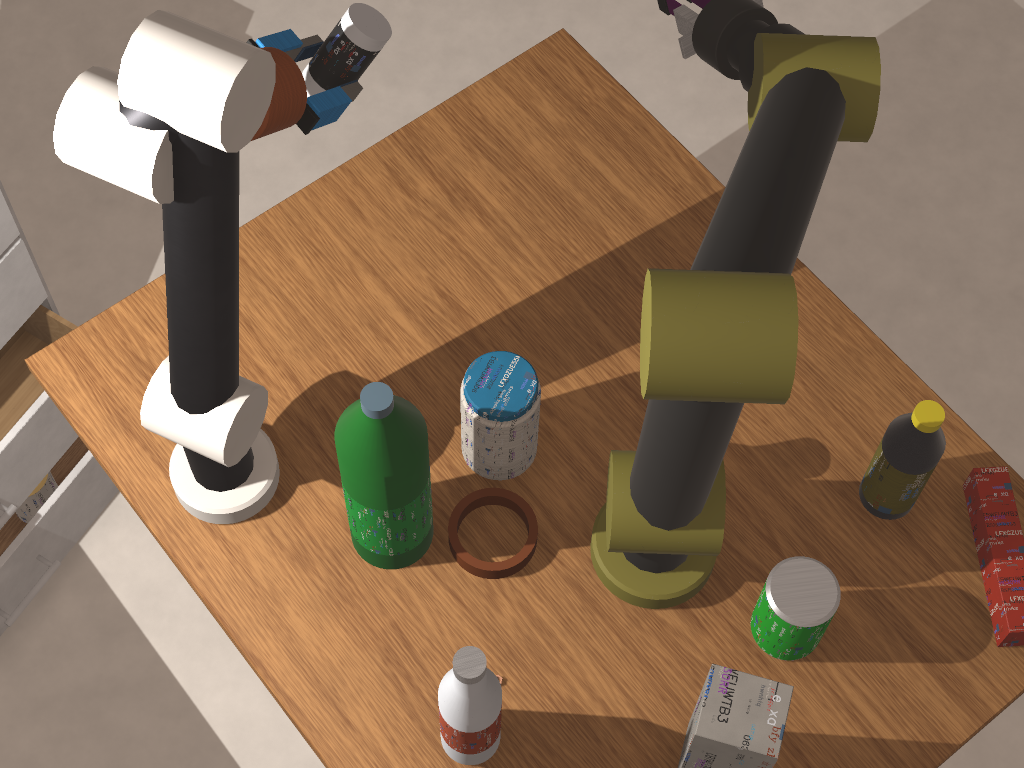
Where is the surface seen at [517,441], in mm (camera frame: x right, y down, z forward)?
(6, 60, 1715)

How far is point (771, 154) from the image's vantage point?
1418 mm

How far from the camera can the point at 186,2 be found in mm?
3045

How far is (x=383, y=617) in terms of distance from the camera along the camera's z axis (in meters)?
1.721

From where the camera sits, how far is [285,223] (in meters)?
1.948

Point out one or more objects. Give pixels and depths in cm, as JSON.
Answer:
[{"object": "box", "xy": [998, 549], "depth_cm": 172.1}]

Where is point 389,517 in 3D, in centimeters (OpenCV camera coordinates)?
(-12.0, 13.1, 162.5)

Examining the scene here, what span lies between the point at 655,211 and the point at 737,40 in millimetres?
352

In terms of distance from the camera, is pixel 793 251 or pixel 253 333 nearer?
pixel 793 251

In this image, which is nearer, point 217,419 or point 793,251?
point 793,251

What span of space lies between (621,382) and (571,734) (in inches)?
16.03

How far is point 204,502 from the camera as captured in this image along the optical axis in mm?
1740

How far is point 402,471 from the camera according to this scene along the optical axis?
5.065ft

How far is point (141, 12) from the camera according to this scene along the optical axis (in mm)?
3032

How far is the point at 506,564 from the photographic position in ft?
5.662

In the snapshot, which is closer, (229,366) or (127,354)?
(229,366)

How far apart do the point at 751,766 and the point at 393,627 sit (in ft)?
1.352

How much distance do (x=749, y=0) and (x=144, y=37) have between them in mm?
655
